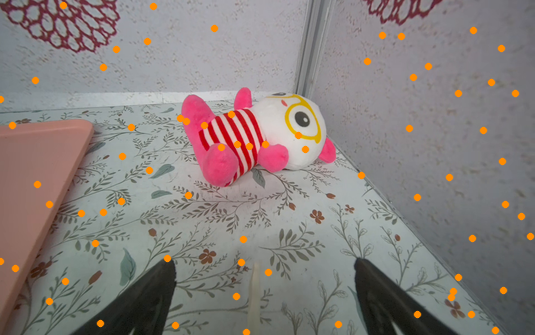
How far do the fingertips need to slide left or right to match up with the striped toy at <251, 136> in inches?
Left by 0.6 inches.
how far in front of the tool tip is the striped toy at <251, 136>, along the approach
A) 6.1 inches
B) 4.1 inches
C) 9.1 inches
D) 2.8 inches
A
